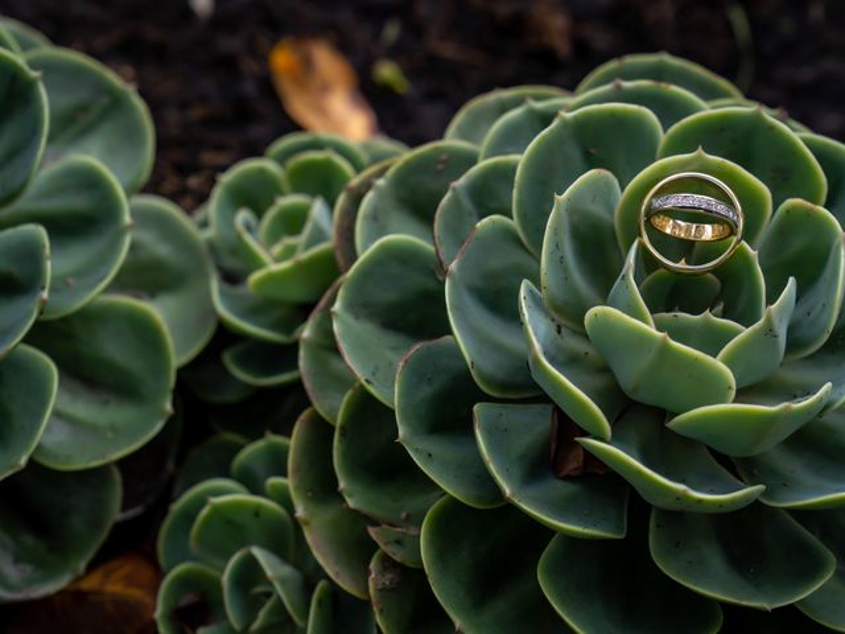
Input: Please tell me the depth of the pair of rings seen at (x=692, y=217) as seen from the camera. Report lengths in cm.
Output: approximately 33.2 centimetres
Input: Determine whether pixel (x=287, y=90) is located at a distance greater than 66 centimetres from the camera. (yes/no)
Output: no
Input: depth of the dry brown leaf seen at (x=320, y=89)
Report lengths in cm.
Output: approximately 52.9 centimetres
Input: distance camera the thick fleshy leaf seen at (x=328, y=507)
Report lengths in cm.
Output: approximately 34.9 centimetres
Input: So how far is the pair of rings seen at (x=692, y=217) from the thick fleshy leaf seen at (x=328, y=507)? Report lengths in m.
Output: approximately 0.098 metres
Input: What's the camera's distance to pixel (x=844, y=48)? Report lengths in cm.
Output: approximately 56.8 centimetres
